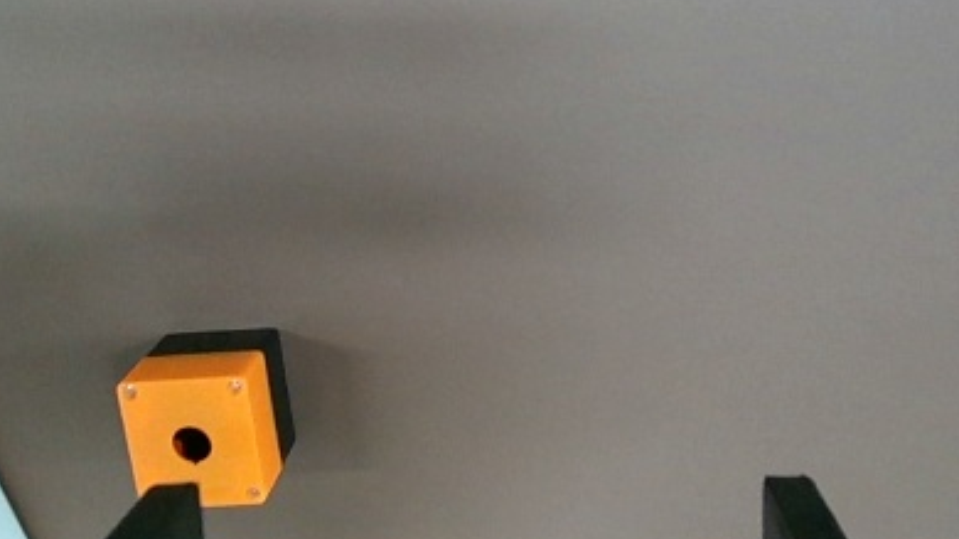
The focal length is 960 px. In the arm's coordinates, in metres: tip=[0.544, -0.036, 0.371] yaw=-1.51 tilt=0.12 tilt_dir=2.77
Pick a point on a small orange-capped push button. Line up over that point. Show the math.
Small orange-capped push button: pixel (205, 402)
Spot straight below the gripper: (552, 106)
Error right in the image ≈ -0.185 m
Error up in the image ≈ -0.148 m
Image right, in the arm's axes = (cos(yaw), sin(yaw)) = (cos(-1.51), sin(-1.51)) = (0.061, -0.998)
Image up, in the arm's axes = (-sin(yaw), cos(yaw)) = (0.998, 0.061)
Move = error right · image right + error up · image up = -0.185 · (0.061, -0.998) + (-0.148) · (0.998, 0.061) = (-0.159, 0.176) m
Goal = tip + move = (0.544, -0.036) + (-0.159, 0.176) = (0.385, 0.140) m
Distance to move = √((-0.159)² + 0.176²) = 0.237 m
Lined up already (within 0.02 m)? 0.237 ≥ 0.02, so no
